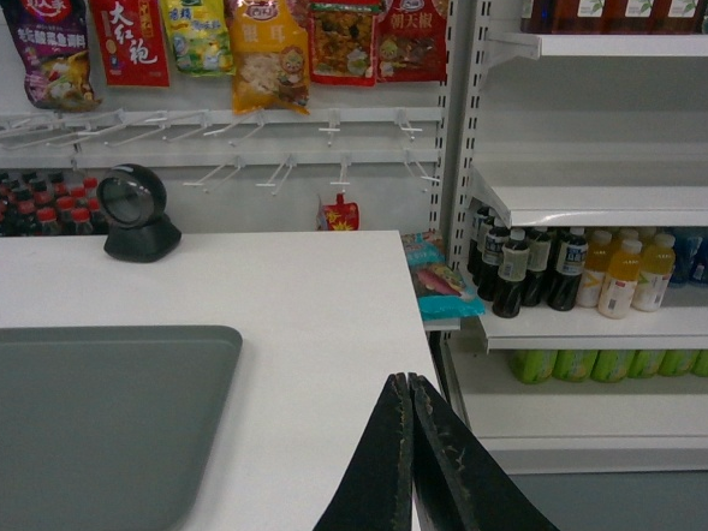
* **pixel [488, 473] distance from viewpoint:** 7 cm.
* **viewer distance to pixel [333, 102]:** 112 cm.
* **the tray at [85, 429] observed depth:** 42 cm.
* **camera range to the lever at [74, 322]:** Not in this picture.
